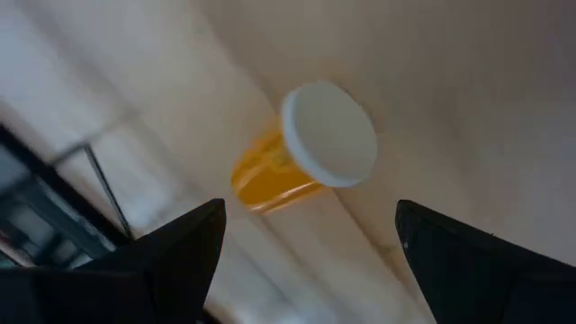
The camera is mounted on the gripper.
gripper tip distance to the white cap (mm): 31
